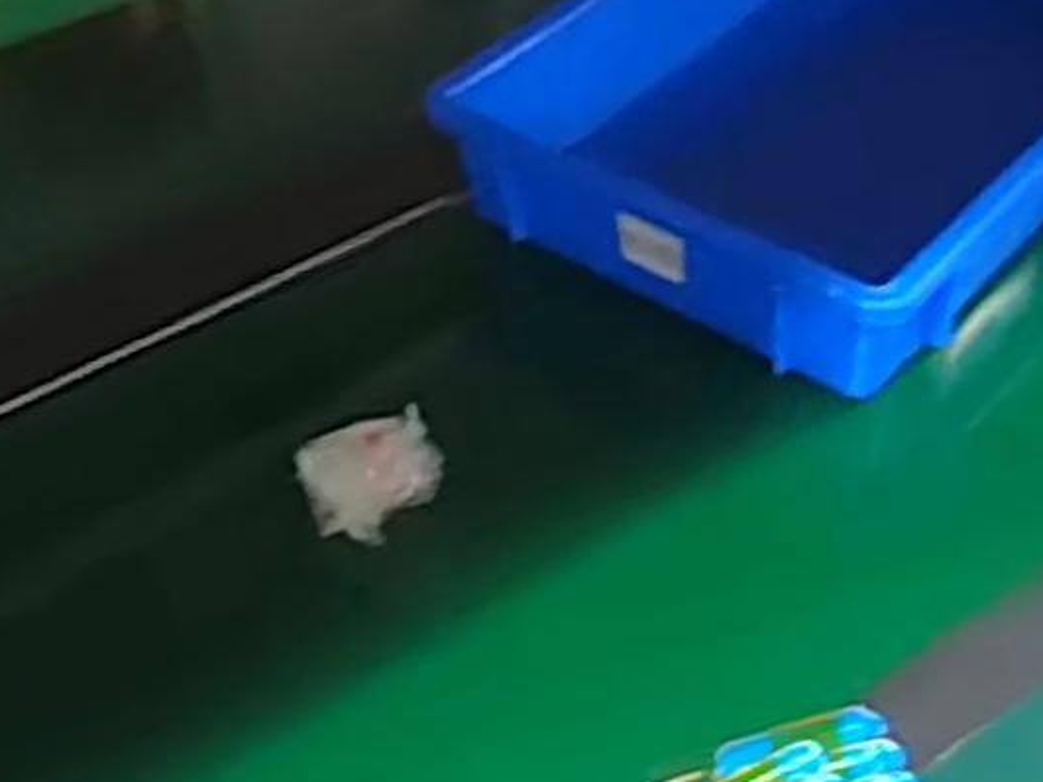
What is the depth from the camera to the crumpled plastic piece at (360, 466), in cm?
69.2
